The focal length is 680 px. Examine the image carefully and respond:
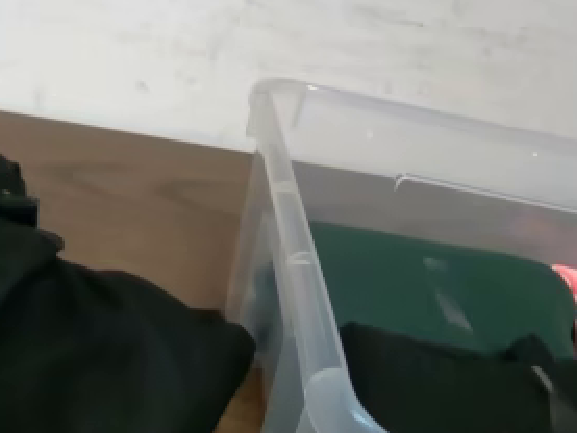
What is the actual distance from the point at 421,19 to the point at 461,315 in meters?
0.332

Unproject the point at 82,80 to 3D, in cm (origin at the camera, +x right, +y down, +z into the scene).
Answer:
(-17.9, -12.0, 57.1)

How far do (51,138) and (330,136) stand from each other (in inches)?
10.58

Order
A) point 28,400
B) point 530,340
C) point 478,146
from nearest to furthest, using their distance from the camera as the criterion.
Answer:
point 28,400, point 530,340, point 478,146

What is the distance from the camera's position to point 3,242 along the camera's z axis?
0.279 meters

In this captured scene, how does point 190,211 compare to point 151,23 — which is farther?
point 151,23

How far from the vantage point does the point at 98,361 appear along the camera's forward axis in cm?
27.1

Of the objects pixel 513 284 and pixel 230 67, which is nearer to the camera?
pixel 513 284

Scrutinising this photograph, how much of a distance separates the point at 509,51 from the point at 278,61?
198 mm

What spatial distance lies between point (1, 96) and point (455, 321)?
0.424 m

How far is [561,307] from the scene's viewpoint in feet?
1.244

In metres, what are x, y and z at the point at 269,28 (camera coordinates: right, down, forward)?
(-0.018, -0.158, 0.582)

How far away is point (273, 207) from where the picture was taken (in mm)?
259

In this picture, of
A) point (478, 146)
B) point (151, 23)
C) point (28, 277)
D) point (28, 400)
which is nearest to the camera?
point (28, 400)

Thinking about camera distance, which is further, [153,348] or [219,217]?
[219,217]

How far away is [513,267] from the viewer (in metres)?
0.399

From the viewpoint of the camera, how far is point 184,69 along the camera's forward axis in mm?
584

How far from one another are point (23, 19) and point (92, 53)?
63 mm

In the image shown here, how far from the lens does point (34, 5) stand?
0.532 metres

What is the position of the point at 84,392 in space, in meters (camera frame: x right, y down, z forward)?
(-0.081, 0.070, 0.258)

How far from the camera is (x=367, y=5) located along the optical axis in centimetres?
58.9

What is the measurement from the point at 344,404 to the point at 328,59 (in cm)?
47.3

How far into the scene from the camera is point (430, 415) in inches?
10.39
